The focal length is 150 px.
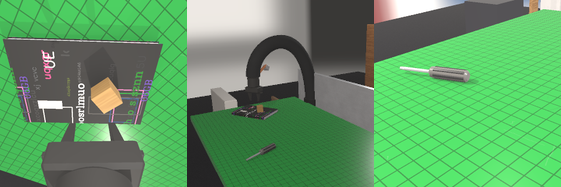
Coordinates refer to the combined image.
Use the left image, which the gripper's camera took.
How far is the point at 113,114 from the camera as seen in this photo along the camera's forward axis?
0.253 m

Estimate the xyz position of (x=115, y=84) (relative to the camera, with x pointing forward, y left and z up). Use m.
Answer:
(0.223, -0.032, 0.014)

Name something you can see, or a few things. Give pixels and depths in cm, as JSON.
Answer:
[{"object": "cube", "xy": [105, 96], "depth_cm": 19.7}, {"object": "book", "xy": [73, 74], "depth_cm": 21.3}]

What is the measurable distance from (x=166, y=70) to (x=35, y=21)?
0.197 meters

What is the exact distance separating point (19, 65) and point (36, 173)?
29.0 cm

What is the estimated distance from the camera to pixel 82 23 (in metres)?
0.191

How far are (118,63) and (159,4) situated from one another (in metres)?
0.085

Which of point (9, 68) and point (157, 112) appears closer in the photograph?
point (9, 68)

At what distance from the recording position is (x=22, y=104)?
0.238m

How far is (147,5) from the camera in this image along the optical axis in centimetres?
18.3

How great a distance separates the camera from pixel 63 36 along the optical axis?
0.652ft

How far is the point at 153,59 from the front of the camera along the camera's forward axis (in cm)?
20.5

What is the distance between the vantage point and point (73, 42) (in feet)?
0.624

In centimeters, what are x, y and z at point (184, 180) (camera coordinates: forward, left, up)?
(39.0, -23.7, -22.5)

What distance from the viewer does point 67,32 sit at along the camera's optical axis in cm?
19.7

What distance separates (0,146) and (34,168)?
9.8 cm

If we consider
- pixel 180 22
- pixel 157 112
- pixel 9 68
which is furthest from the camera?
pixel 157 112
